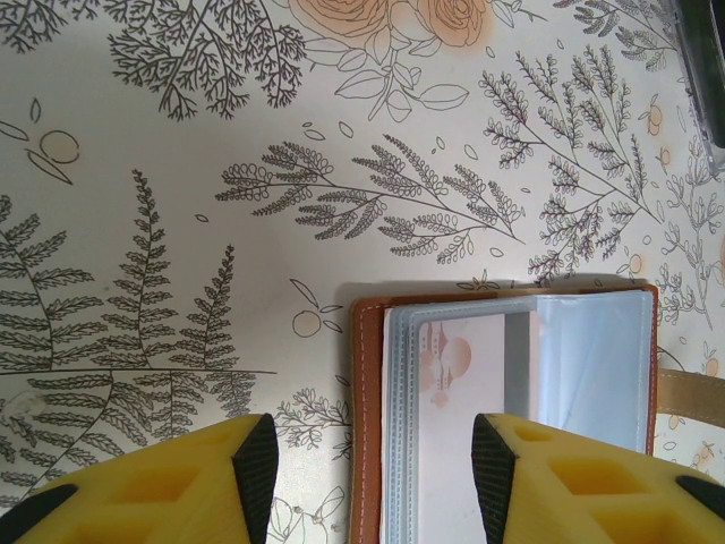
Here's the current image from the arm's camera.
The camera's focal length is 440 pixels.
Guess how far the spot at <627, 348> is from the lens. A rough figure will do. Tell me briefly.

Somewhere near 18 centimeters.

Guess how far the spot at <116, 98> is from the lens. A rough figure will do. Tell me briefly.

Somewhere near 10 centimeters.

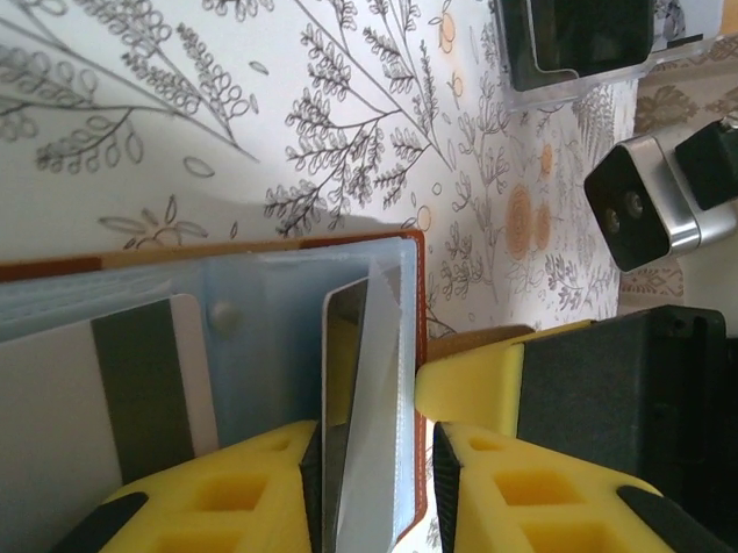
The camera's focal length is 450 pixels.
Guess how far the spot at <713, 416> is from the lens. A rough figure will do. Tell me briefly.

Somewhere near 12 centimeters.

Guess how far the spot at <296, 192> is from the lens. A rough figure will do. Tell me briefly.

Somewhere near 11 centimeters.

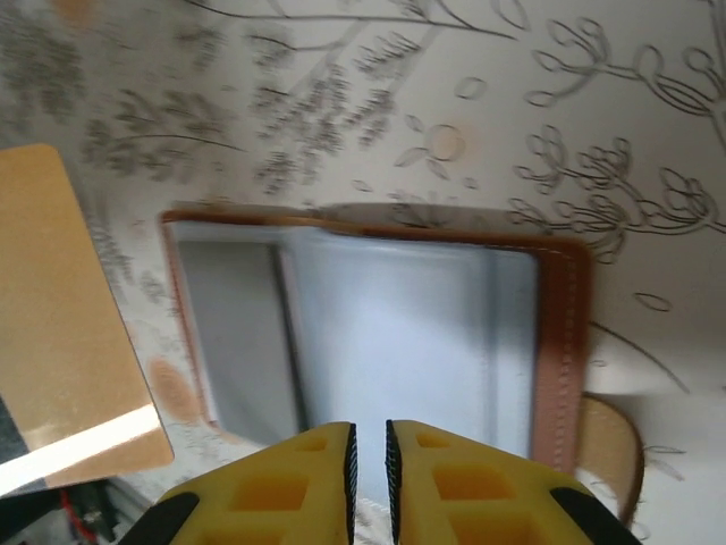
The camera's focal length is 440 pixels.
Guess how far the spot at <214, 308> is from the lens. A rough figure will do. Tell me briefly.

Somewhere near 17 centimeters.

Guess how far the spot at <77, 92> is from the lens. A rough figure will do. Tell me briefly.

Somewhere near 19 centimeters.

